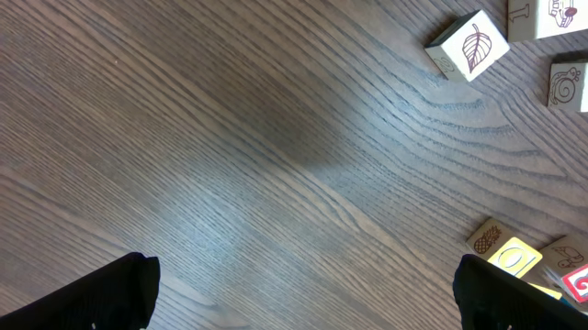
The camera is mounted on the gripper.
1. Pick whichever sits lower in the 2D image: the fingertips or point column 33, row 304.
Point column 33, row 304
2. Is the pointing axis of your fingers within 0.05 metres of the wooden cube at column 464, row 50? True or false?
False
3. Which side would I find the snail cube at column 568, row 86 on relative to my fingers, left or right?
Right
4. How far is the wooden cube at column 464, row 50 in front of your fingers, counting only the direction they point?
12 centimetres
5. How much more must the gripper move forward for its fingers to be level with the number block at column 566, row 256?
10 centimetres
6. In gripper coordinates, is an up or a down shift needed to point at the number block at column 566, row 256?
Down
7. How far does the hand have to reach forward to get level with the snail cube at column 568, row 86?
12 centimetres
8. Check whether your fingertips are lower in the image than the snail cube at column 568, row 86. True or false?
True
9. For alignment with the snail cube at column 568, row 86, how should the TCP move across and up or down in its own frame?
Right: 18 centimetres; up: 3 centimetres
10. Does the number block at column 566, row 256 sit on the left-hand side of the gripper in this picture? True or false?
False
